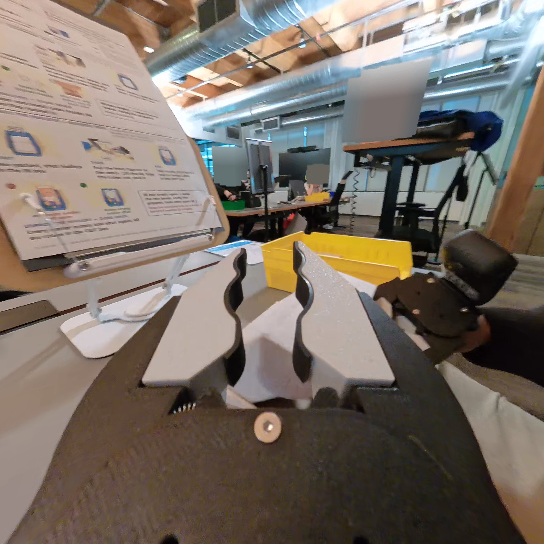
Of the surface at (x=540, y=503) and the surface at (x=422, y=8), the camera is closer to the surface at (x=540, y=503).
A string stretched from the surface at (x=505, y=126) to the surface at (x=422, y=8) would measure 2614 mm.
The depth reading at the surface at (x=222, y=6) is 2425 mm.
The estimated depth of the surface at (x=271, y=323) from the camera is 209 mm.
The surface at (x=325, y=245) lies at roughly 637 mm from the camera.
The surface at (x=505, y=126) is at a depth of 4209 mm.
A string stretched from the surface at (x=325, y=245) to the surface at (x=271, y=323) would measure 468 mm.
